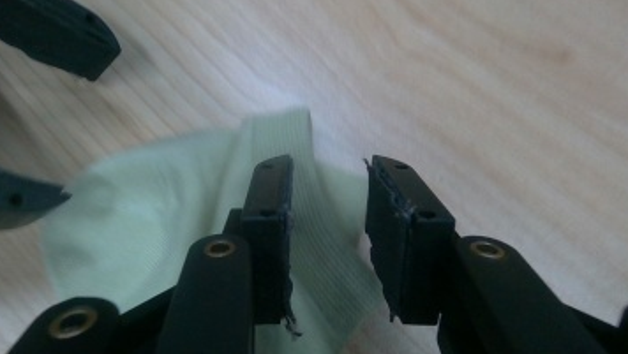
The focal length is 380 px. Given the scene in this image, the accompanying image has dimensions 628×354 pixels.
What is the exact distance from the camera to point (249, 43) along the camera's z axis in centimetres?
15.0

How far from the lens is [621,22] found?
0.17 m

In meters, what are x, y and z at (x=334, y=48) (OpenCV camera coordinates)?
(0.008, -0.051, 0.152)

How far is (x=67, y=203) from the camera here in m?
0.10

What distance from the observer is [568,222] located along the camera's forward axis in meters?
0.13

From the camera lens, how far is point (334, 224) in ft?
0.35

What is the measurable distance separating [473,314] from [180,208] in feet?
0.24

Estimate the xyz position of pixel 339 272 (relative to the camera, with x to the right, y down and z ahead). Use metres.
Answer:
(0.007, 0.025, 0.101)

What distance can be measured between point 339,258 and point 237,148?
4.5 centimetres

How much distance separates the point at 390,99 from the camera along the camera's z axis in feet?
0.48

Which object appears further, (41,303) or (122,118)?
(122,118)

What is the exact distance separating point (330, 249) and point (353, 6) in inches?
4.28

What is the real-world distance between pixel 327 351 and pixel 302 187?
0.04 meters

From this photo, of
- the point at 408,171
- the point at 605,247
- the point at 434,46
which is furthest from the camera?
the point at 434,46

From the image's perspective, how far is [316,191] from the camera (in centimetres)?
11.0

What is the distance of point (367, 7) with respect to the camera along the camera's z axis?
16.1 centimetres

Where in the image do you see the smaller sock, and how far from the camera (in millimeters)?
(175, 206), 103 millimeters

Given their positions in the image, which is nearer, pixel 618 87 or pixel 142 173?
pixel 142 173
